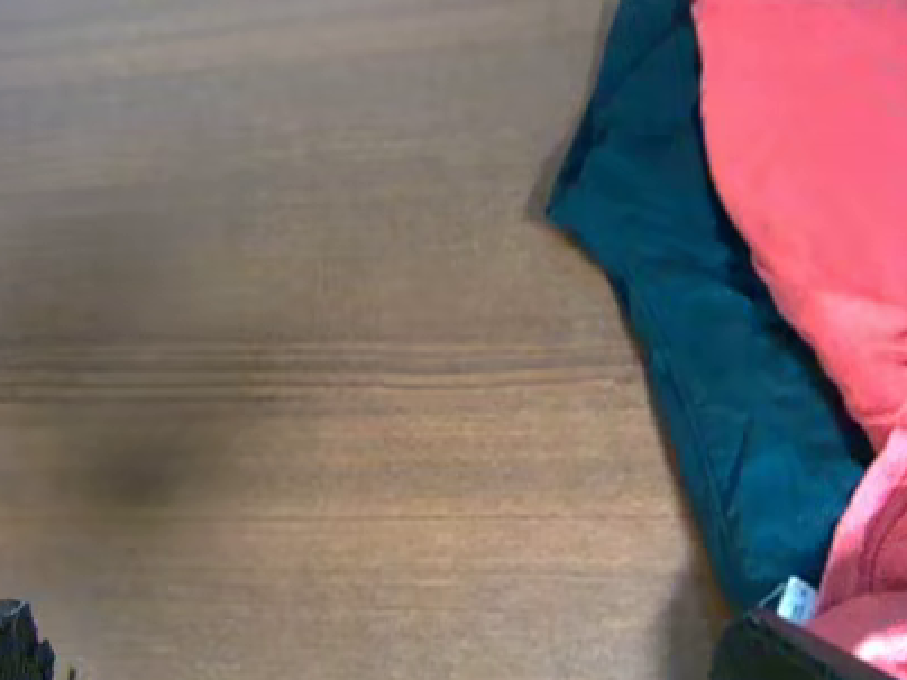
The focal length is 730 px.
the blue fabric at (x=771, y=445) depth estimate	33.1 cm
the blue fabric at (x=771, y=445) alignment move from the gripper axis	right 17.8 cm, down 9.5 cm
